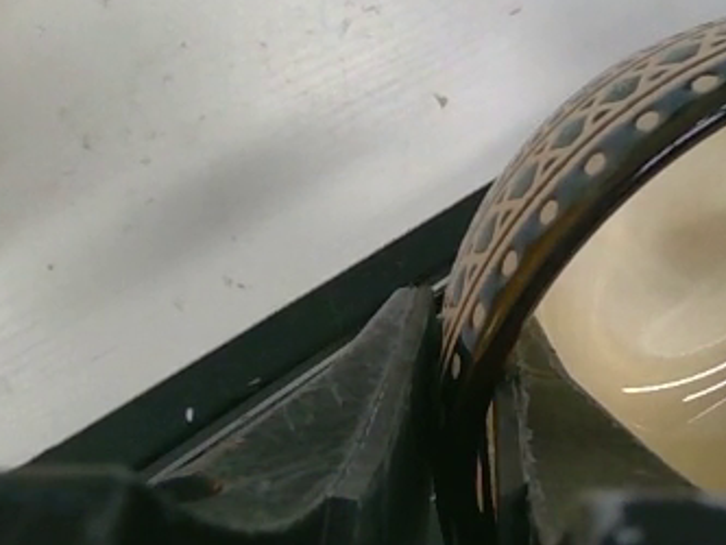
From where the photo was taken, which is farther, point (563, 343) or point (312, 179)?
point (312, 179)

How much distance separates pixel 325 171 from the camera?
1.032 ft

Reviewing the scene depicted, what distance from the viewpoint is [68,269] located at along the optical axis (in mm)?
271

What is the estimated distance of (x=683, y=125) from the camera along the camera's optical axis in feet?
0.319

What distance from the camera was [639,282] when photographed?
161mm

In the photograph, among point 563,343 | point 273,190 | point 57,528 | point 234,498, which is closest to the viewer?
point 57,528

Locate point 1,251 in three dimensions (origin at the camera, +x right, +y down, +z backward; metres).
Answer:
(-0.092, -0.006, -0.260)

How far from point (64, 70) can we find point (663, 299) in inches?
6.86

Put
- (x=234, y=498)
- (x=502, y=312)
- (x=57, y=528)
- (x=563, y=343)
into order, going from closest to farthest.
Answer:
(x=57, y=528)
(x=234, y=498)
(x=502, y=312)
(x=563, y=343)

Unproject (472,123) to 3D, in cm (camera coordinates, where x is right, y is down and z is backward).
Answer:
(4.1, -5.6, -34.8)

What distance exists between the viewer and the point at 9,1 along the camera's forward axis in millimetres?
250

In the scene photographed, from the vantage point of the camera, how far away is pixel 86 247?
0.273m

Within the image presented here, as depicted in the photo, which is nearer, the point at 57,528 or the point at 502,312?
the point at 57,528

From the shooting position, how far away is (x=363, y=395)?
100 millimetres

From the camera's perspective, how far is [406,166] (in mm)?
334

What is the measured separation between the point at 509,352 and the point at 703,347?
0.252 ft

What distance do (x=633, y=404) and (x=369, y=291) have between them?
0.176 meters

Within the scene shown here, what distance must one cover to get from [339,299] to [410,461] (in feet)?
0.779

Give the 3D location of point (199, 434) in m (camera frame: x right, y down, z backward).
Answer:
(-0.049, 0.050, -0.306)

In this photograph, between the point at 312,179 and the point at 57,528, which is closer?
the point at 57,528

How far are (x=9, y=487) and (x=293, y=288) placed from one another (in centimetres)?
27.8

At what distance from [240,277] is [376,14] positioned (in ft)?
0.322

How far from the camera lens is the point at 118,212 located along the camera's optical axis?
27.6cm
